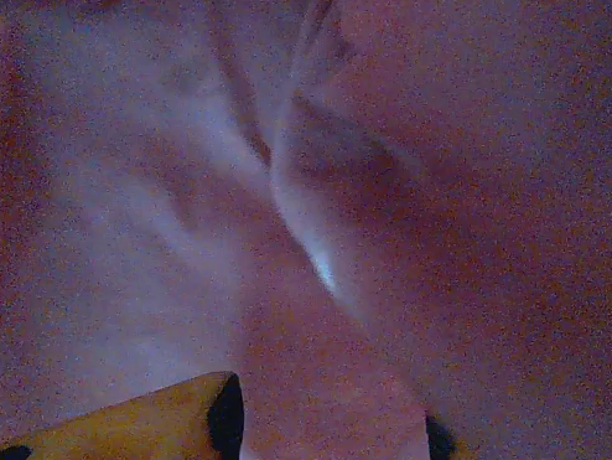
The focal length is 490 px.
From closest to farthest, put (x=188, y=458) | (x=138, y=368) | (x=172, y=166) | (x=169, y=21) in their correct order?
(x=188, y=458), (x=138, y=368), (x=172, y=166), (x=169, y=21)

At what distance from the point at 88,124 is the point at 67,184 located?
0.081ft

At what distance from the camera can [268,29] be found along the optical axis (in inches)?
8.19

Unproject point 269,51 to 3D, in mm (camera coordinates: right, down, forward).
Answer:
(-15, -75, 204)

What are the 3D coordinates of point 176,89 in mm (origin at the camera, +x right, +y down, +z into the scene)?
(-51, -55, 193)

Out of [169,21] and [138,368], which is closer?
[138,368]

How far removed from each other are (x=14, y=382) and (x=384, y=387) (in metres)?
0.12

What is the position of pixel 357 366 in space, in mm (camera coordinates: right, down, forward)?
(18, 46, 167)

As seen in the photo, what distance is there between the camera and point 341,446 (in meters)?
0.16

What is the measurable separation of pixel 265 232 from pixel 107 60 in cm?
9.4

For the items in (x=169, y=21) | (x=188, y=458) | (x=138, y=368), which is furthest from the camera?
(x=169, y=21)

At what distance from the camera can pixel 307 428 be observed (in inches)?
6.28

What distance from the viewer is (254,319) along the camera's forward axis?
0.553ft

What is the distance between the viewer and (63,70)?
189 millimetres

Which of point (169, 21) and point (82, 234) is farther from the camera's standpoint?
point (169, 21)

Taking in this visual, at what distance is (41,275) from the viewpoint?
164 millimetres

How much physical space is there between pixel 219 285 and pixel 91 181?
60 millimetres

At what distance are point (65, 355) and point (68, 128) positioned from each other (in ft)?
0.27

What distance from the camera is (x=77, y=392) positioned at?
155 millimetres

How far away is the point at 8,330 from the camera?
6.21 inches

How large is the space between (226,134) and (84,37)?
0.228ft

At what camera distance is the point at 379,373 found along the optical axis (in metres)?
0.17

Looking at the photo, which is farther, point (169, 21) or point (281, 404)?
point (169, 21)
